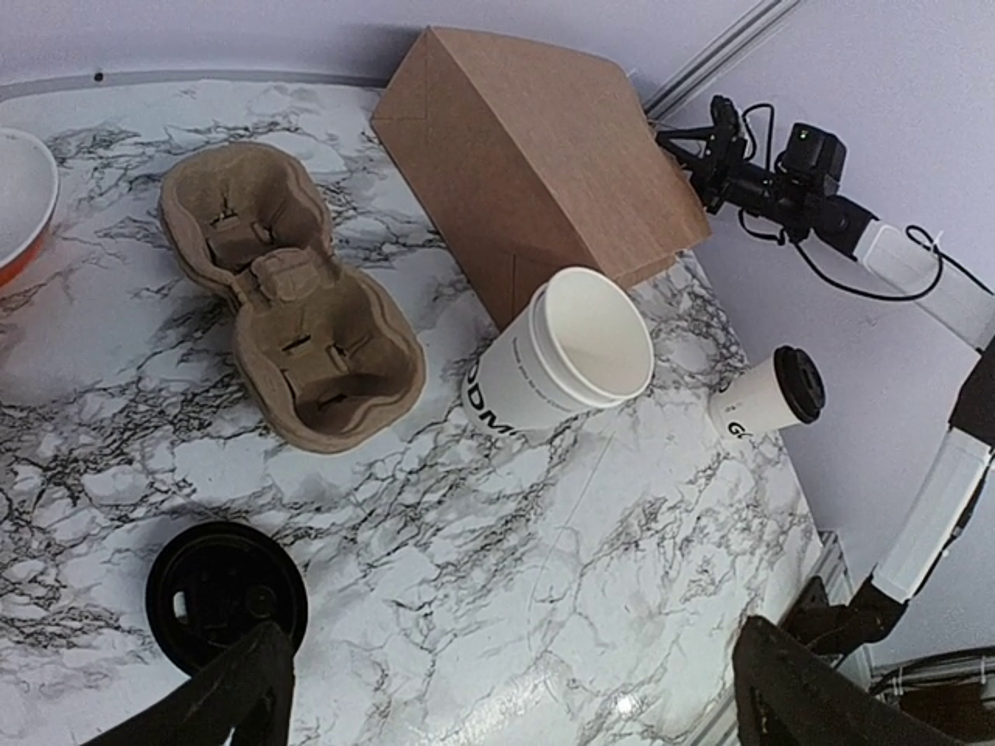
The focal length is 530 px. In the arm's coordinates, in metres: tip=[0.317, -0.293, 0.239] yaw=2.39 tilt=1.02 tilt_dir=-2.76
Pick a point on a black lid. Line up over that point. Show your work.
Black lid: at (223, 578)
Going straight down, the gripper lands at: (294, 624)
Gap right in the picture ≈ -0.041 m
Gap up in the picture ≈ 0.020 m
Picture right, in the arm's axes = (cos(yaw), sin(yaw)) = (cos(2.39), sin(2.39)) = (-0.731, 0.683)
Picture up, in the arm's axes = (-sin(yaw), cos(yaw)) = (-0.683, -0.731)
Move = gap right × picture right + gap up × picture up = -0.041 × (-0.731, 0.683) + 0.020 × (-0.683, -0.731) = (0.016, -0.043) m
New position = tip + move = (0.317, -0.293) + (0.016, -0.043) = (0.333, -0.336) m
Length of the move = √(0.016² + (-0.043)²) = 0.046 m
Lined up before the move (within 0.02 m)? 0.046 ≥ 0.02, so no
